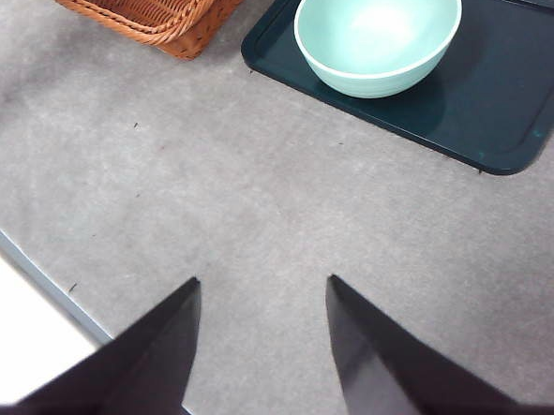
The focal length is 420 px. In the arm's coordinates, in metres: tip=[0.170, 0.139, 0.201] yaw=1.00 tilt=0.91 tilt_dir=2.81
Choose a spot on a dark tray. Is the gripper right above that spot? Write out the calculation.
Dark tray: at (482, 110)
Where the gripper would land: (341, 364)
Gap right in the picture: about 0.121 m
Gap up in the picture: about 0.175 m
Picture right, in the arm's axes = (cos(yaw), sin(yaw)) = (cos(1.00), sin(1.00)) = (0.540, 0.841)
Picture up, in the arm's axes = (-sin(yaw), cos(yaw)) = (-0.841, 0.540)
Move = gap right * picture right + gap up * picture up = 0.121 * (0.540, 0.841) + 0.175 * (-0.841, 0.540) = (-0.082, 0.196) m
Target = tip + move = (0.170, 0.139) + (-0.082, 0.196) = (0.088, 0.335) m
Distance to move = sqrt((-0.082)^2 + 0.196^2) = 0.212 m
Lined up (within 0.02 m)? 0.212 >= 0.02, so no
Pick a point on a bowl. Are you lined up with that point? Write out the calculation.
Bowl: at (376, 26)
Where the gripper would land: (341, 364)
Gap right in the picture: about 0.056 m
Gap up in the picture: about 0.270 m
Picture right, in the arm's axes = (cos(yaw), sin(yaw)) = (cos(1.00), sin(1.00)) = (0.540, 0.841)
Picture up, in the arm's axes = (-sin(yaw), cos(yaw)) = (-0.841, 0.540)
Move = gap right * picture right + gap up * picture up = 0.056 * (0.540, 0.841) + 0.270 * (-0.841, 0.540) = (-0.197, 0.193) m
Target = tip + move = (0.170, 0.139) + (-0.197, 0.193) = (-0.027, 0.332) m
Distance to move = sqrt((-0.197)^2 + 0.193^2) = 0.276 m
Lined up (within 0.02 m)? 0.276 >= 0.02, so no
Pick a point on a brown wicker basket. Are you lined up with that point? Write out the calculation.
Brown wicker basket: at (186, 22)
Where the gripper would land: (341, 364)
Gap right in the picture: about -0.099 m
Gap up in the picture: about 0.264 m
Picture right, in the arm's axes = (cos(yaw), sin(yaw)) = (cos(1.00), sin(1.00)) = (0.540, 0.841)
Picture up, in the arm's axes = (-sin(yaw), cos(yaw)) = (-0.841, 0.540)
Move = gap right * picture right + gap up * picture up = -0.099 * (0.540, 0.841) + 0.264 * (-0.841, 0.540) = (-0.275, 0.059) m
Target = tip + move = (0.170, 0.139) + (-0.275, 0.059) = (-0.105, 0.198) m
Distance to move = sqrt((-0.275)^2 + 0.059^2) = 0.281 m
Lined up (within 0.02 m)? 0.281 >= 0.02, so no
